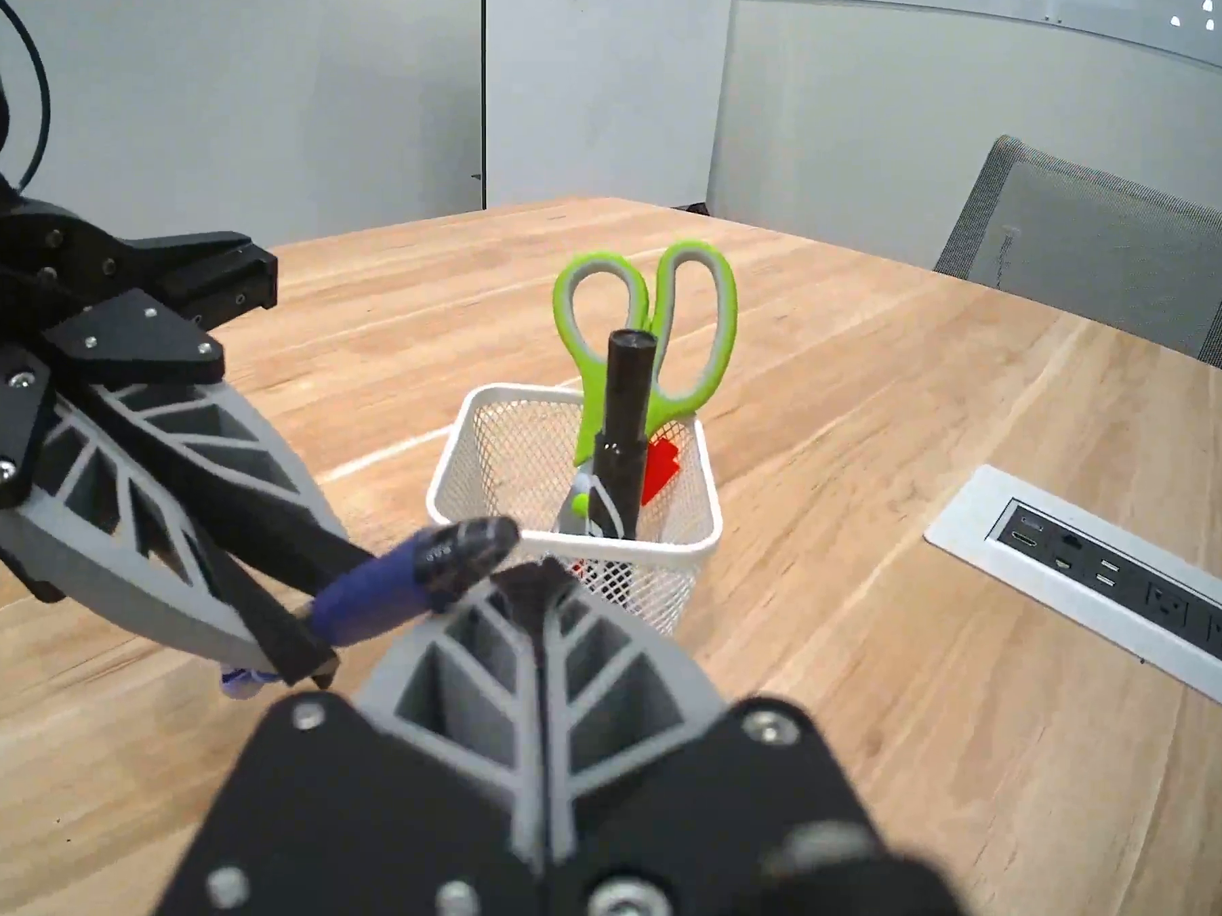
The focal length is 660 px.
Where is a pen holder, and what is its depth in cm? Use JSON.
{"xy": [505, 463], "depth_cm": 29.1}
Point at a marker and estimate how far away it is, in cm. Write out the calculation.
Position in the image: (438, 566)
Endpoints: (397, 547), (433, 611)
Apparent size = sqrt((433 - 397)^2 + (611 - 547)^2) = 73 px
Real size: about 1.1 cm
Depth = focal length * real size / apparent size = 660 * 1.1 / 73 = 9.9 cm
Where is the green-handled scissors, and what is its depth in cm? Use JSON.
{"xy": [680, 406], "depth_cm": 26.1}
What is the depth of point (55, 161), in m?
1.54
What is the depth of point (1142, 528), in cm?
37.5
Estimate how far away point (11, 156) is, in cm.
147.0
